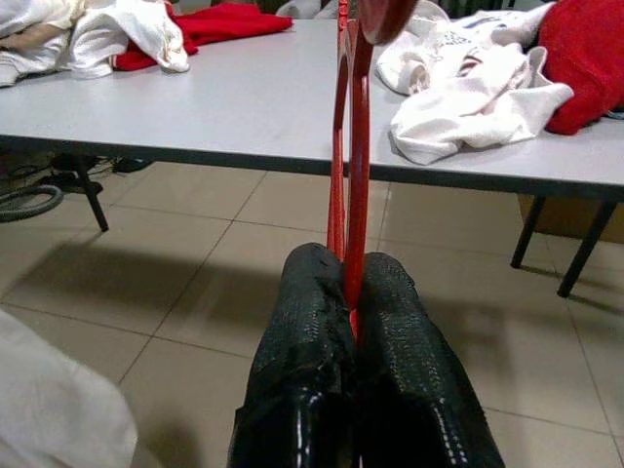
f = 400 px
How much farther pixel column 188, row 332 is than pixel column 16, row 42 from the camera: 491 mm.
Comparing how far pixel column 505, row 331 and pixel column 600, row 139 are from the camera, the farther is pixel column 505, row 331.
The direct distance between pixel column 456, row 73 and pixel column 505, row 331 works out to 817 mm.
Pixel column 444, row 122 lies at roughly 326 mm from the camera.
Pixel column 456, row 73 has a depth from the camera of 411 mm.
The Euclidean distance from pixel column 444, row 122 to pixel column 600, row 139 measures 148 mm.
